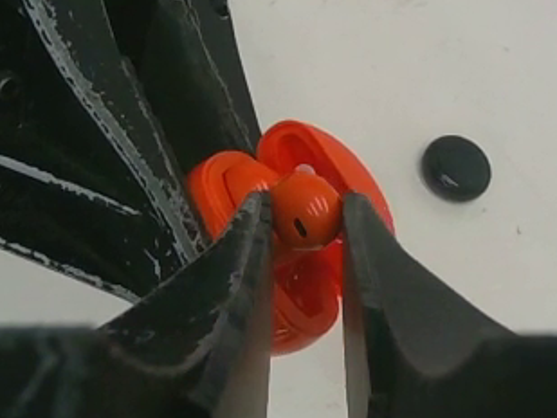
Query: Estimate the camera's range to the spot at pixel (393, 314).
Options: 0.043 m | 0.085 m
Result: 0.085 m
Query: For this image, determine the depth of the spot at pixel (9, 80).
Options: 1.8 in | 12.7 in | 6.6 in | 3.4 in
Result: 6.6 in
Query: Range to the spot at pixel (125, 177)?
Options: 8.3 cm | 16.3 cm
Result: 16.3 cm
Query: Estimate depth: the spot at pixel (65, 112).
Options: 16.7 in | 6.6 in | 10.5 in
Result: 6.6 in
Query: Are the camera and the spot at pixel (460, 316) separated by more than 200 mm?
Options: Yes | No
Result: No
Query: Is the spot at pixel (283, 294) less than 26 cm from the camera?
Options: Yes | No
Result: Yes
